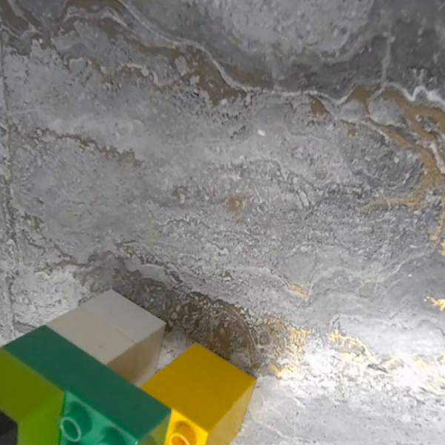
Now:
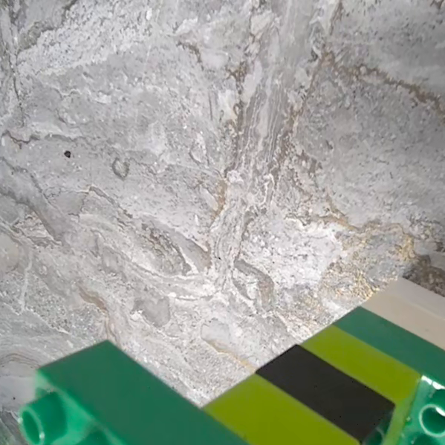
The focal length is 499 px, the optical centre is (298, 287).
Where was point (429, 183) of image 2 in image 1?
[115, 210]
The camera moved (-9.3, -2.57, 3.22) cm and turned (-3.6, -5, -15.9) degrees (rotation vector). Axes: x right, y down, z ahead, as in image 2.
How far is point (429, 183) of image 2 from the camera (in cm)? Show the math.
Same point in image 1: (115, 210)
Lens distortion: small, but non-square pixels can throw off triangulation
Depth ≈ 17.9 cm
